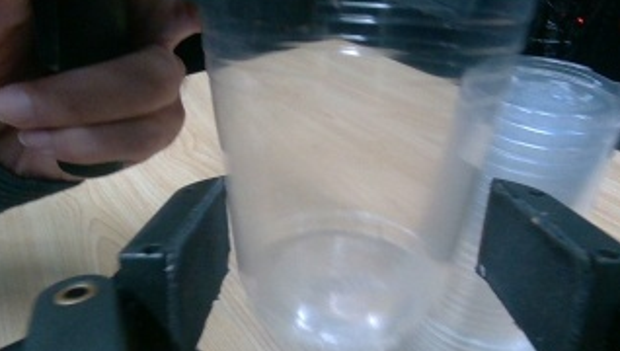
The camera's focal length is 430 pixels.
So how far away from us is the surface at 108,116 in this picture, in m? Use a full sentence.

The surface at 108,116 has a depth from the camera of 0.140 meters.

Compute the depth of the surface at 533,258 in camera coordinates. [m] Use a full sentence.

The distance from the camera to the surface at 533,258 is 0.080 meters.

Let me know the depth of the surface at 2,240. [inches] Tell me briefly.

The depth of the surface at 2,240 is 13.4 inches.

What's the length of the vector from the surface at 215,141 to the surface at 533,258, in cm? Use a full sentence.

The vector from the surface at 215,141 to the surface at 533,258 has a length of 42.2 centimeters.

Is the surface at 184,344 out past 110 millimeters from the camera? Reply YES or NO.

NO

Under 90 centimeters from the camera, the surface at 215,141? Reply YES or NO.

YES

